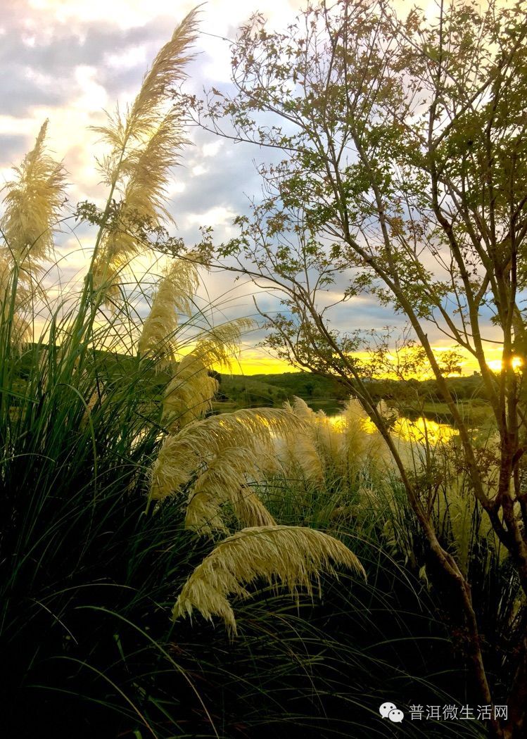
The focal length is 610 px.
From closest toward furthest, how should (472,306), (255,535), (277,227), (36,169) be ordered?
(255,535) < (472,306) < (277,227) < (36,169)

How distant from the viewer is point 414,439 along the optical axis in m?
5.33

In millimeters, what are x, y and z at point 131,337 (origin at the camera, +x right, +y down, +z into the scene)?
(-1018, -246, 4664)

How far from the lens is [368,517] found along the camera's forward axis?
5.27m

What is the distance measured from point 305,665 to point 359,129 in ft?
10.7

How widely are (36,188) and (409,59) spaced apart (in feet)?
13.6

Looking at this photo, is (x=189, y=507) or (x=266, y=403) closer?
(x=189, y=507)

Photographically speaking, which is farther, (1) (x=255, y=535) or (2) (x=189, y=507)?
(2) (x=189, y=507)

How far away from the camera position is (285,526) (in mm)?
2367

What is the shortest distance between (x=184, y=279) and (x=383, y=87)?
2.34m

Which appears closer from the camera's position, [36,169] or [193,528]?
[193,528]

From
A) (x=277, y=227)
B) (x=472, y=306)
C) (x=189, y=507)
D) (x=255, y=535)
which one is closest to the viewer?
(x=255, y=535)

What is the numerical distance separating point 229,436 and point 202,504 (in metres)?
0.35

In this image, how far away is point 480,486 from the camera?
139 inches

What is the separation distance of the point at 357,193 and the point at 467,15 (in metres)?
1.30

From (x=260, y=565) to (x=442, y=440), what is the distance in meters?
2.72

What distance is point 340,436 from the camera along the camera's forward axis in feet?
21.7

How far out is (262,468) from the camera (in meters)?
4.81

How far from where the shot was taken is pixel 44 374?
340 cm

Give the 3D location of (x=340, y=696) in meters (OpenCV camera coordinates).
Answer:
(0.37, 1.56, 2.89)

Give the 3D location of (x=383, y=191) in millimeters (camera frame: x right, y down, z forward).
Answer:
(789, -1176, 3994)

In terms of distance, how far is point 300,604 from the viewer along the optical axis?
3836 millimetres

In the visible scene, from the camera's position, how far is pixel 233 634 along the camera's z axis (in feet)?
10.2
